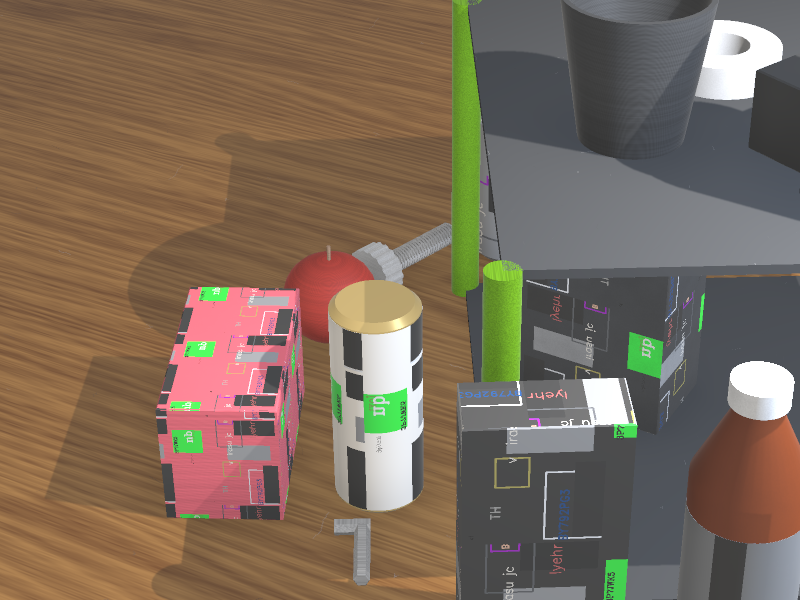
### distance camera the box seen at x=232, y=404
I need it in m.
1.021 metres.

### By what amount is the can seen at x=377, y=394 deeper than the spot at pixel x=532, y=473 in m?
0.165 metres.

### Estimate the camera's range to the spot at pixel x=658, y=532. I need it in m.
1.036 metres.

### the depth at the bottle seen at x=745, y=496 in m?
0.855 metres.

### Work out how far the hex key seen at x=360, y=545 is from the camera's viewpoint. I need it in m.
1.026 metres.

### What is the Euclidean distance between the box seen at x=232, y=404 and the hex key seen at x=360, y=545 in m?
0.108 metres.

